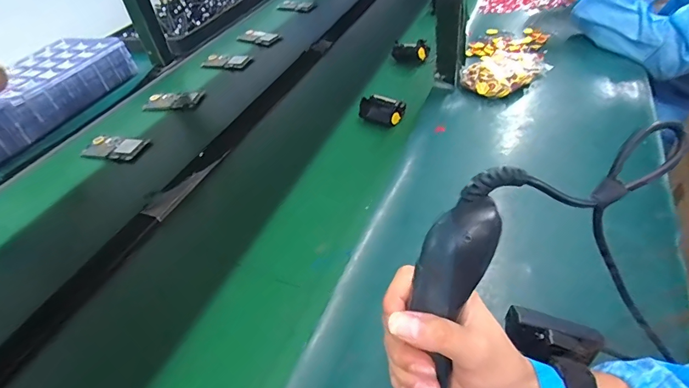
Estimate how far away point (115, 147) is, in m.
0.758
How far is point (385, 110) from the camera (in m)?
0.709
